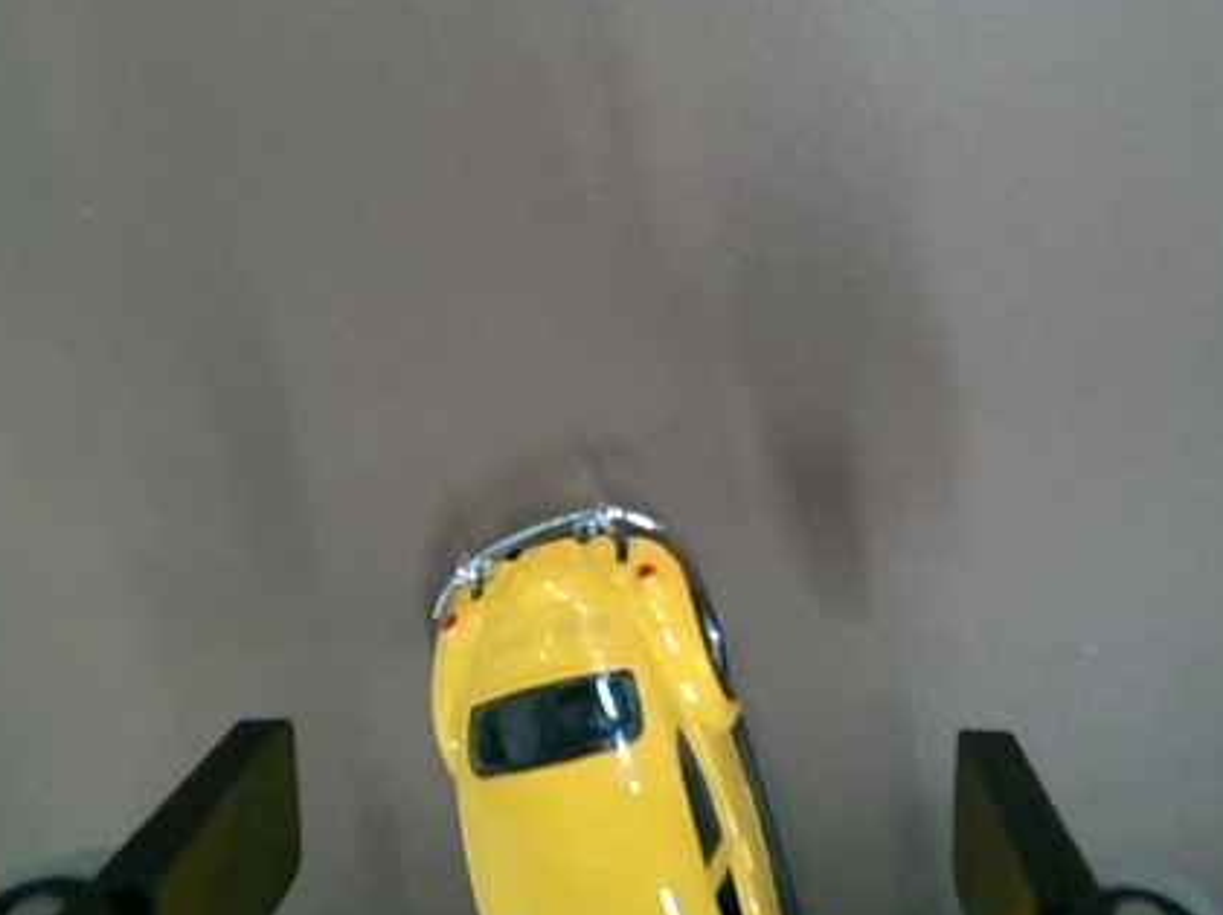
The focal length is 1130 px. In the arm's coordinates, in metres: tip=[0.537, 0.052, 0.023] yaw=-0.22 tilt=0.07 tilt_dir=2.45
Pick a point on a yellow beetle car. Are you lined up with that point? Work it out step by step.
Yellow beetle car: pixel (602, 808)
Going straight down, the gripper lands at: (635, 753)
Error right in the image ≈ -0.005 m
Error up in the image ≈ -0.008 m
Image right, in the arm's axes = (cos(yaw), sin(yaw)) = (cos(-0.22), sin(-0.22)) = (0.976, -0.218)
Image up, in the arm's axes = (-sin(yaw), cos(yaw)) = (0.218, 0.976)
Move = error right · image right + error up · image up = -0.005 · (0.976, -0.218) + (-0.008) · (0.218, 0.976) = (-0.007, -0.007) m
Goal = tip + move = (0.537, 0.052) + (-0.007, -0.007) = (0.530, 0.045) m
Length of the move = √((-0.007)² + (-0.007)²) = 0.010 m
Lined up (within 0.02 m)? 0.010 < 0.02, so yes
